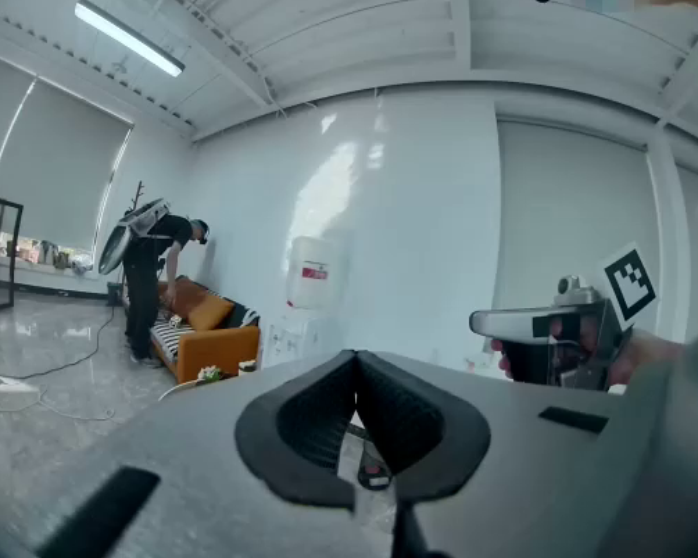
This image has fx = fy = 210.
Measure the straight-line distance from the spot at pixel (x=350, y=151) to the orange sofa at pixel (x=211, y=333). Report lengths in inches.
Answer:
~67.9 in.
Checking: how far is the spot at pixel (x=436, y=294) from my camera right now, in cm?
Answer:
~119.8 cm.
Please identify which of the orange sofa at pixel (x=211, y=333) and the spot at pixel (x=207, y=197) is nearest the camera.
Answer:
The orange sofa at pixel (x=211, y=333).
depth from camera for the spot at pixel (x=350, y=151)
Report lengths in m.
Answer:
~1.476 m.
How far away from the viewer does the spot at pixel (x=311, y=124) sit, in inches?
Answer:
~65.5 in.
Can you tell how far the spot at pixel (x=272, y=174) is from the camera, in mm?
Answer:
~1803 mm.
